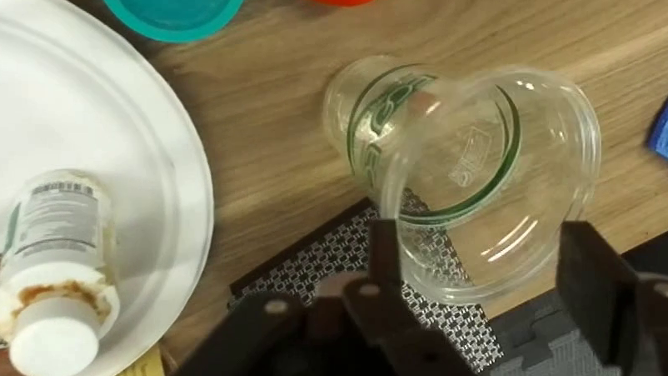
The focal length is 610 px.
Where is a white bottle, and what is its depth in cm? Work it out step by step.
Position in the image: (55, 309)
Edge pixels: (1, 263), (116, 287)
Size in the image = √((116 - 1)² + (287 - 263)²) = 117 px
True size ≈ 4.0 cm
Depth = focal length · true size / size in the image = 610 · 4.0 / 117 = 20.9 cm
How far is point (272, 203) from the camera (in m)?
0.325
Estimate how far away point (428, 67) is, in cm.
32.5
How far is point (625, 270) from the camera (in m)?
0.135
